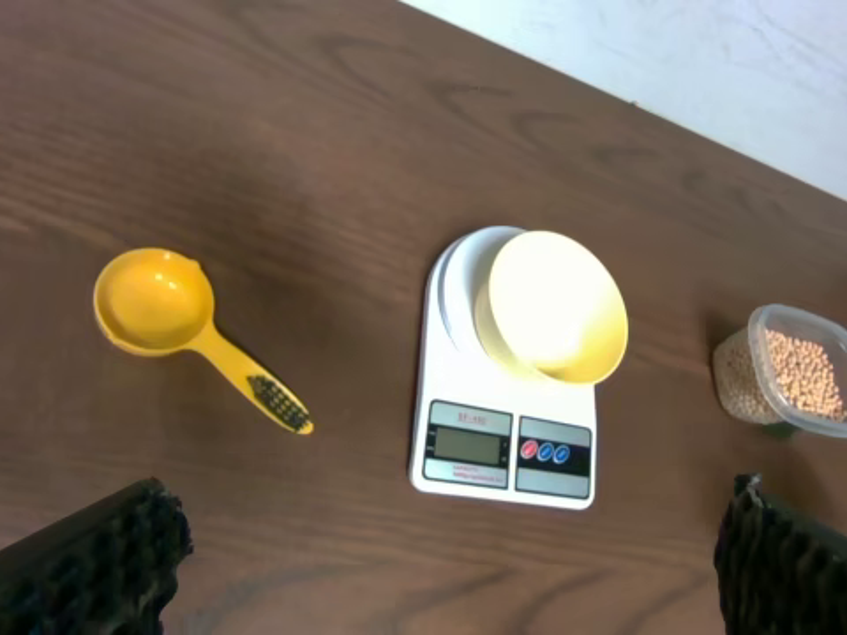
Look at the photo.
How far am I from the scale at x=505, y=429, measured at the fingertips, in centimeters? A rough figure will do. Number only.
33
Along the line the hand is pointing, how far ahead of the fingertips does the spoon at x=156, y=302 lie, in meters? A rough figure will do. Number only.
0.25
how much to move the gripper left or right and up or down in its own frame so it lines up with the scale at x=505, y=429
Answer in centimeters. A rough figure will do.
right 4, down 19
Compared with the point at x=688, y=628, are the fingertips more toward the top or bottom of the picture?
top
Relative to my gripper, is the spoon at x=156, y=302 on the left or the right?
left
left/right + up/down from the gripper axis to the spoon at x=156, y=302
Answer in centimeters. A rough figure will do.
left 19, down 8
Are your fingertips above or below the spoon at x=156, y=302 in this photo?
below
